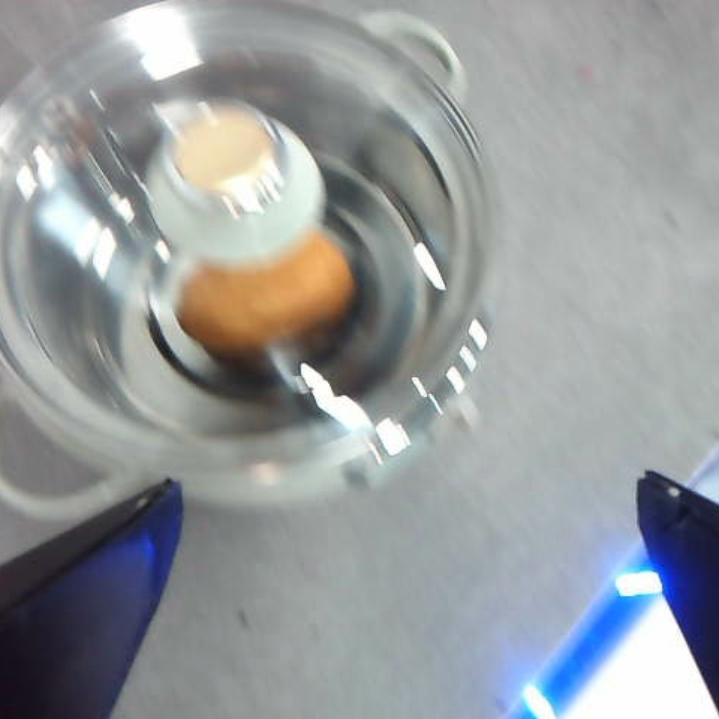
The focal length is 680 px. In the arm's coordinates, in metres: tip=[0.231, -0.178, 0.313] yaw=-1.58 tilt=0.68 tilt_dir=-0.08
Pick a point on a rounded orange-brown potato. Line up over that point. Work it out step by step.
Rounded orange-brown potato: at (267, 292)
Where the gripper would land: (387, 570)
Error right in the picture ~ -0.064 m
Error up in the picture ~ 0.135 m
Picture right, in the arm's axes = (cos(yaw), sin(yaw)) = (cos(-1.58), sin(-1.58)) = (-0.009, -1.000)
Picture up, in the arm's axes = (-sin(yaw), cos(yaw)) = (1.000, -0.009)
Move = error right * picture right + error up * picture up = -0.064 * (-0.009, -1.000) + 0.135 * (1.000, -0.009) = (0.136, 0.063) m
Goal = tip + move = (0.231, -0.178) + (0.136, 0.063) = (0.367, -0.115) m
Distance to move = sqrt(0.136**2 + 0.063**2) = 0.150 m
Lined up before the move (within 0.02 m)? 0.150 >= 0.02, so no
